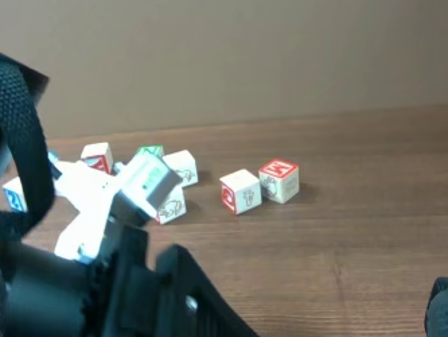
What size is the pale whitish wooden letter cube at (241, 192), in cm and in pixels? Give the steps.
Actual size ≈ 3.9 cm
Edges: (233, 172), (248, 209)
Size in the image = √((248 - 233)² + (209 - 172)²) = 40 px
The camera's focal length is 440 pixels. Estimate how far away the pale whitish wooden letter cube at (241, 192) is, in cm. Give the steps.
Depth = focal length · actual size / size in the image = 440 · 3.9 / 40 = 42.9 cm
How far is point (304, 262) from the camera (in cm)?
36.3
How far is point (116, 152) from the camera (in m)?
0.595
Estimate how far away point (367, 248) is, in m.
0.368
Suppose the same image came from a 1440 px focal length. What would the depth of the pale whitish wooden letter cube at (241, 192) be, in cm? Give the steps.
Depth = focal length · actual size / size in the image = 1440 · 3.9 / 40 = 140.4 cm
